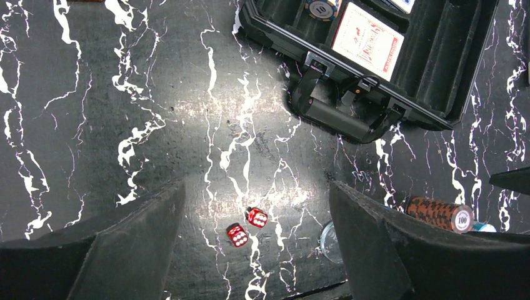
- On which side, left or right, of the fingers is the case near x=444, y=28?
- right
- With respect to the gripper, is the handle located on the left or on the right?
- right
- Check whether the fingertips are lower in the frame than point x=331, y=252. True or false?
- false
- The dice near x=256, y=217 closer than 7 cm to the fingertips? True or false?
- false
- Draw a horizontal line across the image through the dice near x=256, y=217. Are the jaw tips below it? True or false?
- false
